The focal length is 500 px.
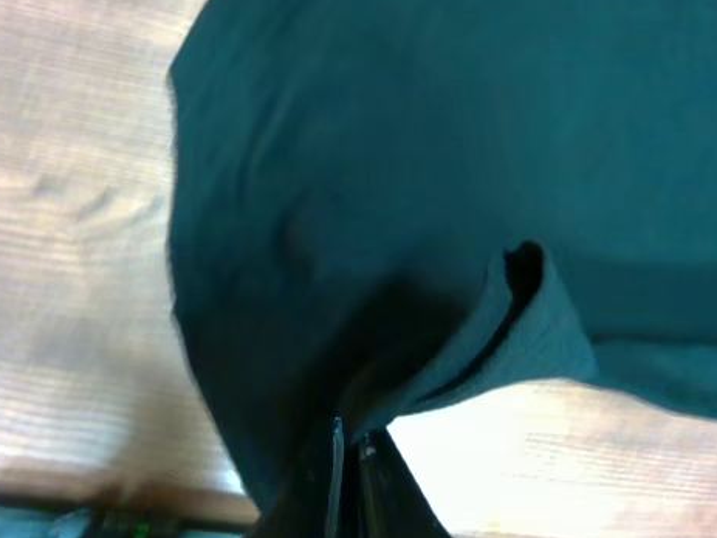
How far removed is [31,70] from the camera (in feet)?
0.969

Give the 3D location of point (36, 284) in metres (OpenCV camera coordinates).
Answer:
(-0.202, 0.010, 0.311)

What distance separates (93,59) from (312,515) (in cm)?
32.3

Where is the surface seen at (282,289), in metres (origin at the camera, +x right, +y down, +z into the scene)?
(-0.047, 0.013, 0.314)

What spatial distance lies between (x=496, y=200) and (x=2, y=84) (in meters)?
0.307

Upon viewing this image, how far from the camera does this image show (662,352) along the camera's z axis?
12.77 inches

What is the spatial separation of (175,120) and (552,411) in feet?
1.037

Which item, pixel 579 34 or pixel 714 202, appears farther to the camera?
pixel 714 202

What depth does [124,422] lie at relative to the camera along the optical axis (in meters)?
0.326

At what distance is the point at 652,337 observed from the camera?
1.060ft

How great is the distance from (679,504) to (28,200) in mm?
494

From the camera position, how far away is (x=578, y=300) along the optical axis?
1.057 feet

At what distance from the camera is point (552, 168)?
314 millimetres

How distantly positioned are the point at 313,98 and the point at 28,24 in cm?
17.4

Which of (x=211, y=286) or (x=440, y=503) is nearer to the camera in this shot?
(x=211, y=286)

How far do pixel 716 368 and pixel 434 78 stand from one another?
0.262 meters

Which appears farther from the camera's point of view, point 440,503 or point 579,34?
point 440,503

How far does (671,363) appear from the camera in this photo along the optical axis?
1.073 ft

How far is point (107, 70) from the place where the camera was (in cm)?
29.9

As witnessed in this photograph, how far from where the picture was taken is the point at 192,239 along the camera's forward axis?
1.028 feet

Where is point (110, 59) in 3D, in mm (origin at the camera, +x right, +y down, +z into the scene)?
(-149, -126, 299)
